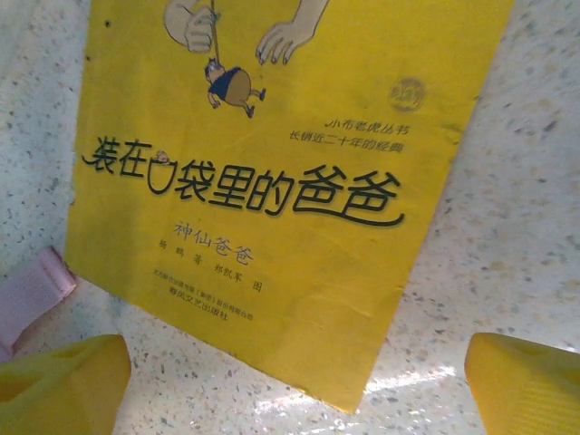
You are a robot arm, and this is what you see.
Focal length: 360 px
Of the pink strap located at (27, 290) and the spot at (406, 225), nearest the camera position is the spot at (406, 225).
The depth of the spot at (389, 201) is 4.6 inches.
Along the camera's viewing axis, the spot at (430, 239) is 4.7 inches out.
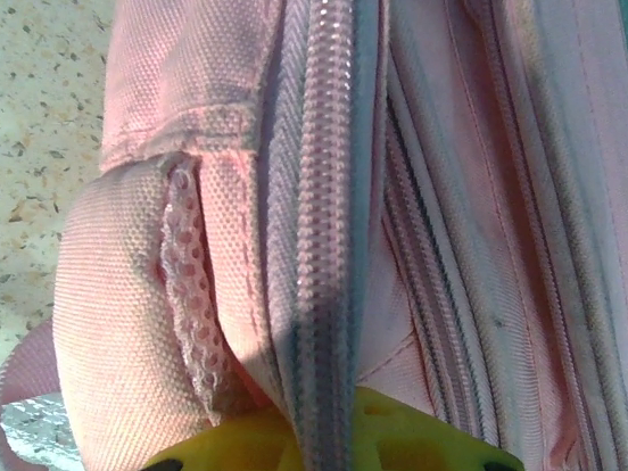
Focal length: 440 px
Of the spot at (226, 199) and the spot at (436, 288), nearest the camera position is the spot at (226, 199).
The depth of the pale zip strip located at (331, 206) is 2.4 inches.
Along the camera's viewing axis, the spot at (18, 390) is 5.5 inches out.
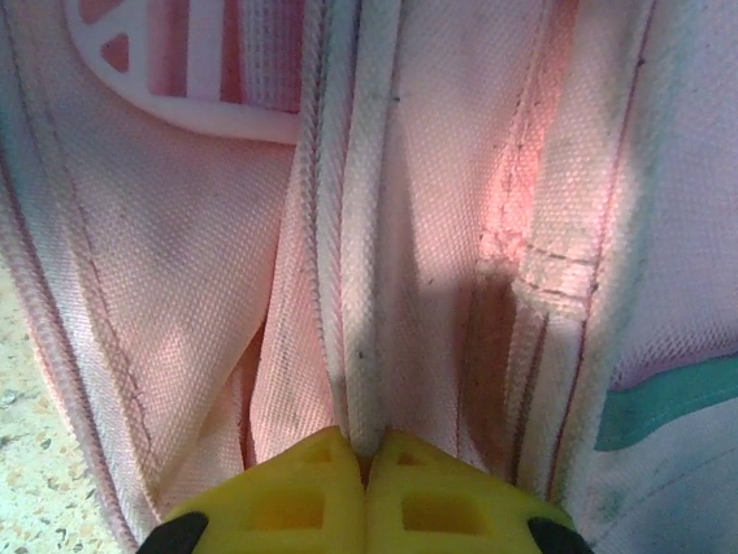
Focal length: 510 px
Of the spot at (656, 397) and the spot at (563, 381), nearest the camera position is the spot at (563, 381).
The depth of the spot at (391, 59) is 3.0 inches.
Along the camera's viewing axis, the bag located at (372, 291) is 3.2 inches out.
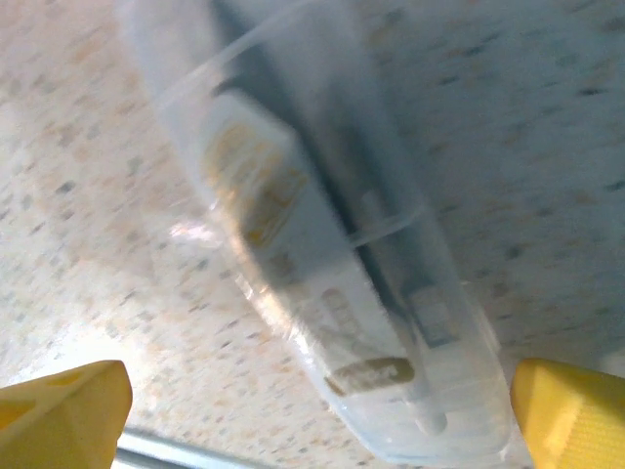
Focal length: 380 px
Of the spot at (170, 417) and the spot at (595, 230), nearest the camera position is the spot at (595, 230).
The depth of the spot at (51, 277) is 5.1 inches.
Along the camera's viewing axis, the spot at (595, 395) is 2.8 inches out.
